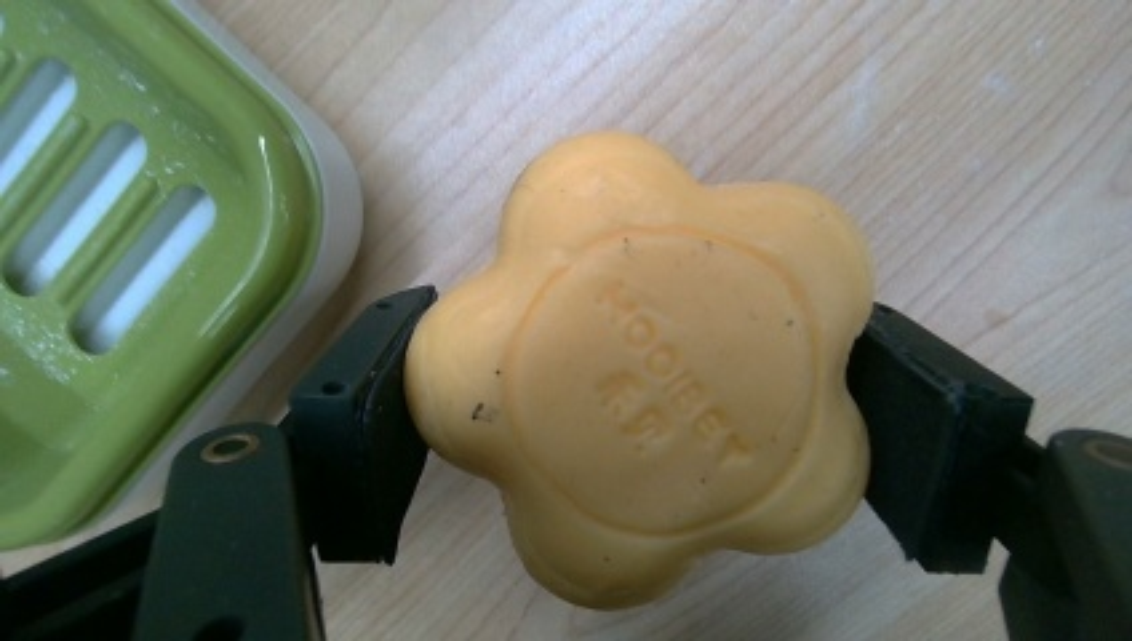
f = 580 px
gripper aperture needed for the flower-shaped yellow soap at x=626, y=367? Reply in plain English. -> The breadth of the flower-shaped yellow soap at x=626, y=367 is about 0.057 metres.
